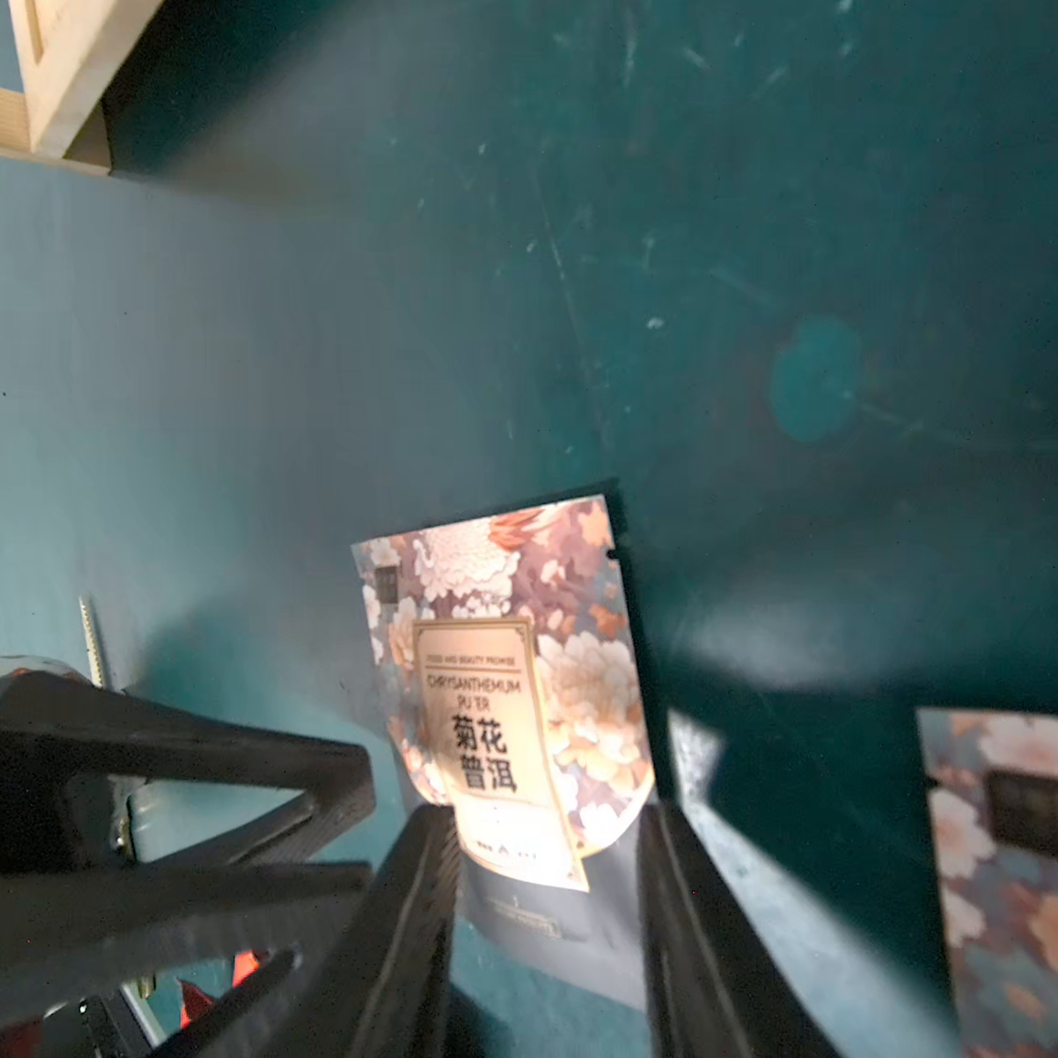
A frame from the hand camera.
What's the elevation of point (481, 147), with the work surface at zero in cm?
around 0.0 centimeters
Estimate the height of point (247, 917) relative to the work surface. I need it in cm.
around 5.3 centimeters
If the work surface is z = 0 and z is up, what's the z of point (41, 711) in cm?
around 6.5 centimeters
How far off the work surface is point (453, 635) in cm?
around 0.0 centimeters
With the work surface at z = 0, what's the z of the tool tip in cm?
around 2.6 centimeters
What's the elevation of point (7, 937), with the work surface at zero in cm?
around 8.1 centimeters
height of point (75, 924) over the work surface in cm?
around 7.3 centimeters
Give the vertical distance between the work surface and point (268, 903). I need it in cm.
around 5.0 centimeters
